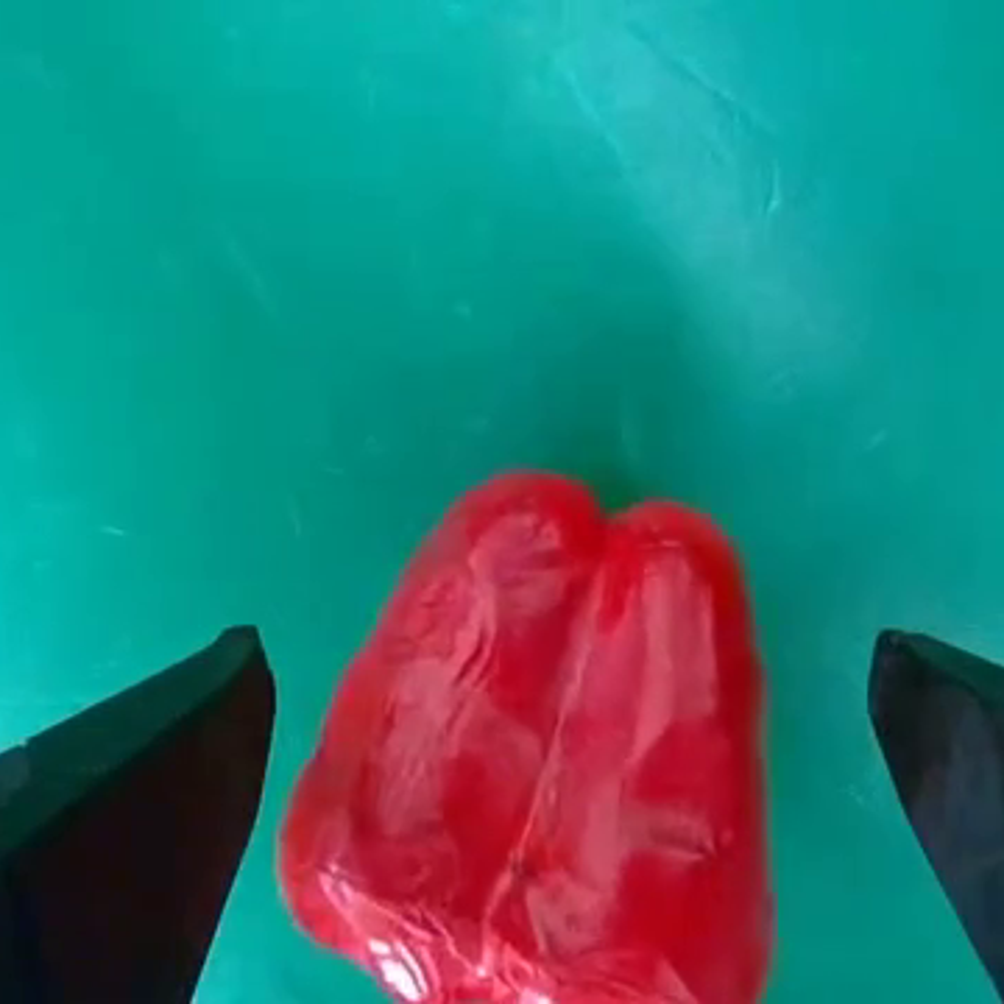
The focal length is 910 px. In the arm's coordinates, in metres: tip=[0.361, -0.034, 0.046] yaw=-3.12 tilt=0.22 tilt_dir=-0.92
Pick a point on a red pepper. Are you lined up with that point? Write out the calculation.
Red pepper: pixel (539, 757)
Spot straight below the gripper: (580, 662)
Error right in the image ≈ -0.005 m
Error up in the image ≈ -0.011 m
Image right, in the arm's axes = (cos(yaw), sin(yaw)) = (cos(-3.12), sin(-3.12)) = (-1.000, -0.022)
Image up, in the arm's axes = (-sin(yaw), cos(yaw)) = (0.022, -1.000)
Move = error right × image right + error up × image up = -0.005 × (-1.000, -0.022) + (-0.011) × (0.022, -1.000) = (0.005, 0.011) m
Goal = tip + move = (0.361, -0.034) + (0.005, 0.011) = (0.366, -0.023) m
Length of the move = √(0.005² + 0.011²) = 0.012 m
Lined up (within 0.02 m)? 0.012 < 0.02, so yes
